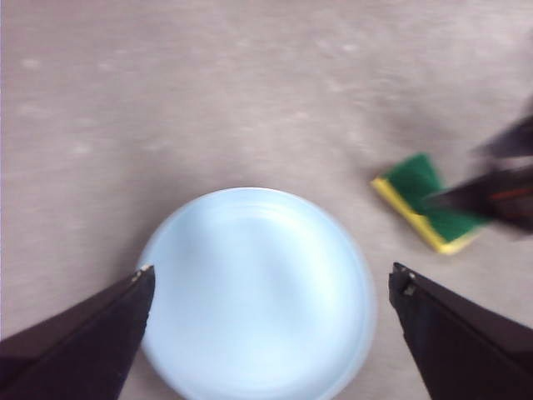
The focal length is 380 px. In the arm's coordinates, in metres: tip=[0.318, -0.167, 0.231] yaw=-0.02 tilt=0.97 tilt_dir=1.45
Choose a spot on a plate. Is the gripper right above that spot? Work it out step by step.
Plate: at (263, 310)
Going straight down, the gripper lands at: (236, 381)
Offset right in the picture ≈ 0.021 m
Offset up in the picture ≈ 0.058 m
Picture right, in the arm's axes = (cos(yaw), sin(yaw)) = (cos(-0.02), sin(-0.02)) = (1.000, -0.020)
Picture up, in the arm's axes = (-sin(yaw), cos(yaw)) = (0.020, 1.000)
Move = offset right × picture right + offset up × picture up = 0.021 × (1.000, -0.020) + 0.058 × (0.020, 1.000) = (0.022, 0.058) m
New position = tip + move = (0.318, -0.167) + (0.022, 0.058) = (0.340, -0.109) m
Length of the move = √(0.022² + 0.058²) = 0.062 m
Lined up (within 0.02 m)? 0.062 ≥ 0.02, so no
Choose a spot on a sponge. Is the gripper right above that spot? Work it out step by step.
Sponge: at (405, 185)
Going straight down, the gripper lands at: (236, 381)
Offset right in the picture ≈ 0.170 m
Offset up in the picture ≈ 0.192 m
Picture right, in the arm's axes = (cos(yaw), sin(yaw)) = (cos(-0.02), sin(-0.02)) = (1.000, -0.020)
Picture up, in the arm's axes = (-sin(yaw), cos(yaw)) = (0.020, 1.000)
Move = offset right × picture right + offset up × picture up = 0.170 × (1.000, -0.020) + 0.192 × (0.020, 1.000) = (0.174, 0.189) m
New position = tip + move = (0.318, -0.167) + (0.174, 0.189) = (0.492, 0.022) m
Length of the move = √(0.174² + 0.189²) = 0.257 m
Lined up (within 0.02 m)? 0.257 ≥ 0.02, so no
